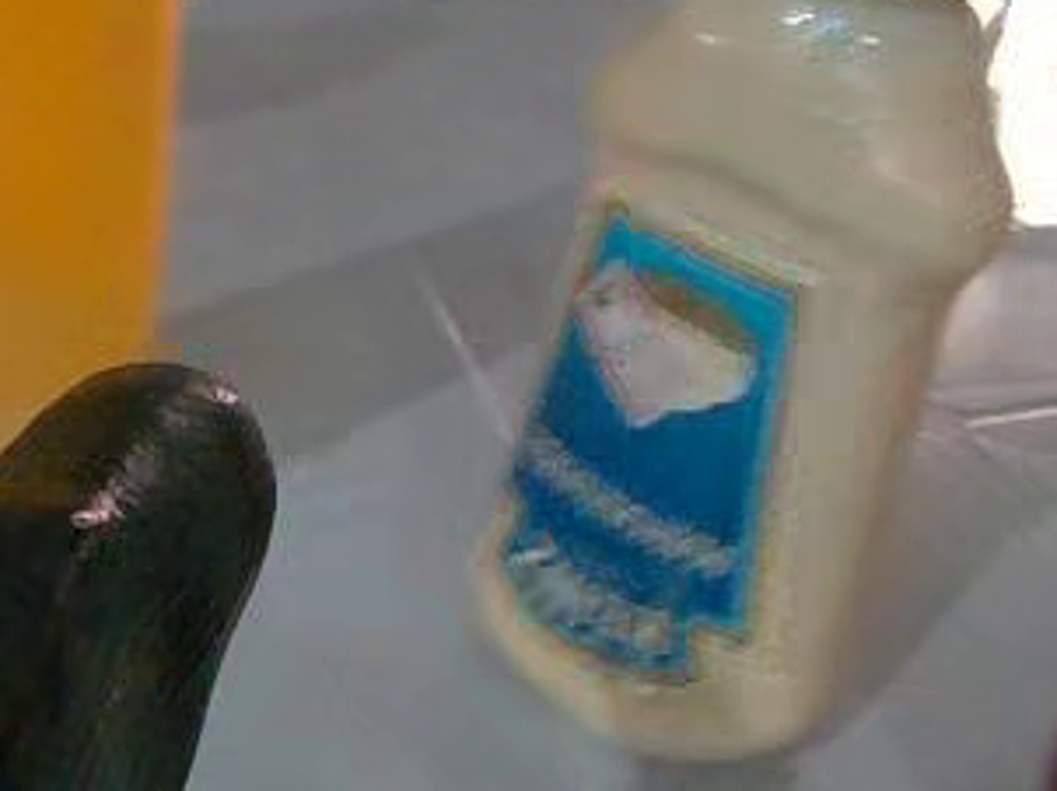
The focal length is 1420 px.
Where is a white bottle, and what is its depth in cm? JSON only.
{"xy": [796, 208], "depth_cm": 16.2}
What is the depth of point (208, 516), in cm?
8.9
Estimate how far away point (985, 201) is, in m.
0.157
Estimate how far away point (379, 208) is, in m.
0.363
